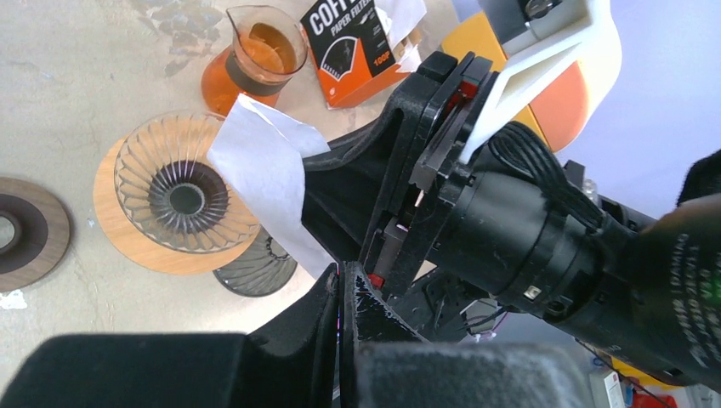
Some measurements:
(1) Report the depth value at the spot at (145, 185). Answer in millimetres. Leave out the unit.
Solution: 252
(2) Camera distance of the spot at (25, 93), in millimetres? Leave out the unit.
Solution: 342
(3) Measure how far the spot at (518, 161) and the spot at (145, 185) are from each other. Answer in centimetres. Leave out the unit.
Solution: 24.1
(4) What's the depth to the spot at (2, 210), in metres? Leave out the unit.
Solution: 0.306
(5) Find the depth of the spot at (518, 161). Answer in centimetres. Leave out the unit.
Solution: 12.7
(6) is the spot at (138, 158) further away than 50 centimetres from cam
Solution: nope
